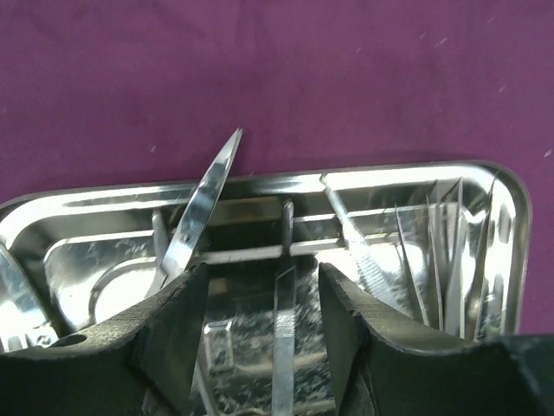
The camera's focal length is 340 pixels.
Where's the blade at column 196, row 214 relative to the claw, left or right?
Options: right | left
left
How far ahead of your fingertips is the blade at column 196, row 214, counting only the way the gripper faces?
1.1 centimetres.
